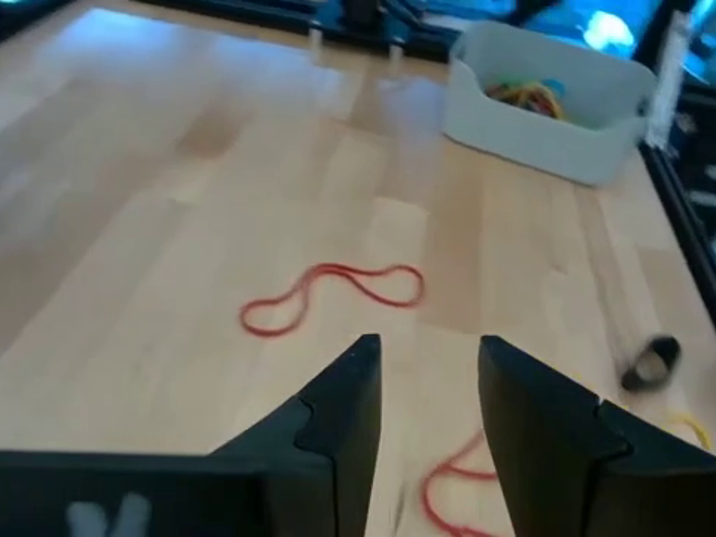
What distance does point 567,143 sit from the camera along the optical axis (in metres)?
0.452

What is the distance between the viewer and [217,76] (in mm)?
535

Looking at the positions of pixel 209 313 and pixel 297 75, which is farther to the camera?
pixel 297 75

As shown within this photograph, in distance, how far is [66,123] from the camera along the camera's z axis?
0.442m

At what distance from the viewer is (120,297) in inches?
12.56

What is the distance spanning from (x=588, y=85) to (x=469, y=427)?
1.414 ft

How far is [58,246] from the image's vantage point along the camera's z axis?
34.2 centimetres

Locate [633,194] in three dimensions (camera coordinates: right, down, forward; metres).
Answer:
(0.278, -0.075, 0.478)

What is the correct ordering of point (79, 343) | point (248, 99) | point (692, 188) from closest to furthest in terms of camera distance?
point (79, 343) → point (248, 99) → point (692, 188)

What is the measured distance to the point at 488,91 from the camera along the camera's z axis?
51.5cm

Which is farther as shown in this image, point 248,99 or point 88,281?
point 248,99

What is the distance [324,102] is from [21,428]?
1.325 feet

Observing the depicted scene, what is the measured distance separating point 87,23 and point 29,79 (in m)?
0.148

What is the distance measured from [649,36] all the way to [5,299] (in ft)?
2.276

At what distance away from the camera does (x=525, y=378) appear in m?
0.081

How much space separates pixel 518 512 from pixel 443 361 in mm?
236

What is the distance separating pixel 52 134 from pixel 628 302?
50.4cm

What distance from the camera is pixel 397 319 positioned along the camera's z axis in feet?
1.095

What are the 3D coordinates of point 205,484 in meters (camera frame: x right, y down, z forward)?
(-0.011, 0.016, 0.035)

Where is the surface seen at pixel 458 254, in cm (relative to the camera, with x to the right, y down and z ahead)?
(8.1, -1.1, 38.7)

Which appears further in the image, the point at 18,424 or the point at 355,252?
the point at 355,252

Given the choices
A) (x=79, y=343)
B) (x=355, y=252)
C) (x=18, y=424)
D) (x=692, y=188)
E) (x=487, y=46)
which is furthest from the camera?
(x=692, y=188)

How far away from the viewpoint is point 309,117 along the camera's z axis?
0.501 meters
